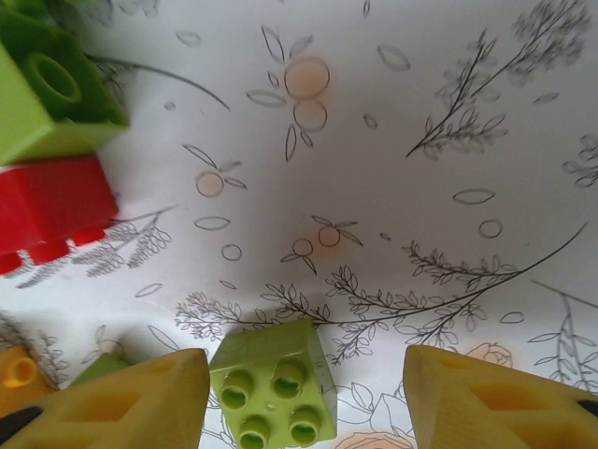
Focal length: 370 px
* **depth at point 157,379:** 7.3 cm.
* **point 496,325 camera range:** 11.4 cm.
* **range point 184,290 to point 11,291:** 6.6 cm.
